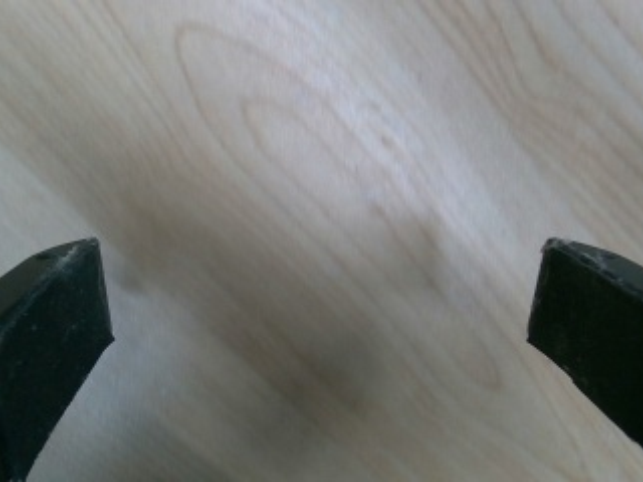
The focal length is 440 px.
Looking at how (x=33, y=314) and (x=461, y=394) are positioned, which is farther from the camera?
(x=461, y=394)

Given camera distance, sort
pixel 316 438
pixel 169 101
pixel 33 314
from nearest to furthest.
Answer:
pixel 33 314 → pixel 169 101 → pixel 316 438

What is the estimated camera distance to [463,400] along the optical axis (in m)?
0.13

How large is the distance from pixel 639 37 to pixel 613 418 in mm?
99

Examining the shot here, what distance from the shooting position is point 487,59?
0.364 ft

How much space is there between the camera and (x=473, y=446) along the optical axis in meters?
0.13

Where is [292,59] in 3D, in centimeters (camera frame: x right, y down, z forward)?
(-0.7, -4.3, 10.2)

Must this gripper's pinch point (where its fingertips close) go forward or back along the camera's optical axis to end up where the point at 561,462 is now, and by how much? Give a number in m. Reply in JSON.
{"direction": "forward", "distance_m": 0.023}

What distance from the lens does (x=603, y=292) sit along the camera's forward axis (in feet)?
0.24

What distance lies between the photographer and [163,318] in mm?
106

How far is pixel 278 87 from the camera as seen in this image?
102 millimetres

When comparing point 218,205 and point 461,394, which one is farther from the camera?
point 461,394

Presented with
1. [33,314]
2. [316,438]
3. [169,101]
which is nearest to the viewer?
[33,314]

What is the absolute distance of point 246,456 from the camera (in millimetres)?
117

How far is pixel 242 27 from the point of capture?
0.10m

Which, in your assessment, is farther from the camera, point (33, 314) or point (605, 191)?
point (605, 191)

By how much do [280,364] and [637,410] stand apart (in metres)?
0.07

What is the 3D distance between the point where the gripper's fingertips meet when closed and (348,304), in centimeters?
1.1

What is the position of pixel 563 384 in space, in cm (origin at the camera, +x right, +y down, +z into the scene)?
(7.0, 4.2, 13.1)

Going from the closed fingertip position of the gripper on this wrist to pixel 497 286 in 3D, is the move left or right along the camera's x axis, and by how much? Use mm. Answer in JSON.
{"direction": "right", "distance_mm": 46}

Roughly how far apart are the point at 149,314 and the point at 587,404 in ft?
0.42

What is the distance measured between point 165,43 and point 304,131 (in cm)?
3.7

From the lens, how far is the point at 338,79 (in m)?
0.10

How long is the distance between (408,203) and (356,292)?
0.086 feet

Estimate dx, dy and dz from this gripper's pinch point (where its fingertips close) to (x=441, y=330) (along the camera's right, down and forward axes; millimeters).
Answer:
(30, 18, 8)

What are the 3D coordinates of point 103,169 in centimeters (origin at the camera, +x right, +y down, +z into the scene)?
(-5.0, -1.7, 9.8)

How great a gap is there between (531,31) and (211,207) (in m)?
0.09
